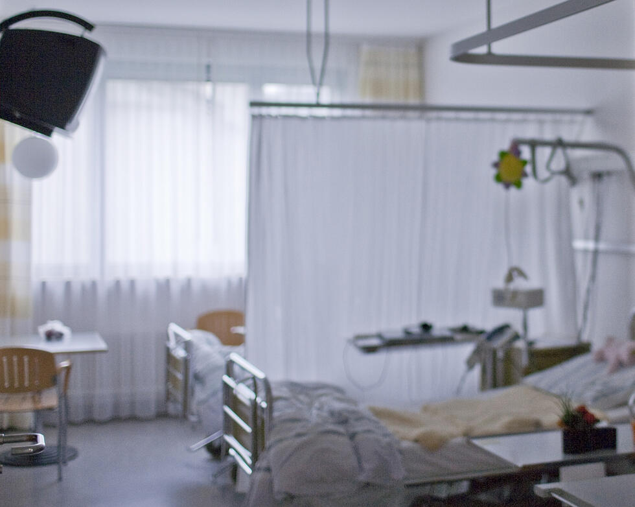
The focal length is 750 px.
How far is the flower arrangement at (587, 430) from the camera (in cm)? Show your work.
Opposite edges: (559, 427), (615, 427)
Physical size ≈ 21.2 cm
Size in pixels = 615 − 559 = 56 px
Distance from the camera = focal length × physical size ÷ size in pixels = 750 × 21.2 ÷ 56 = 283.9 cm
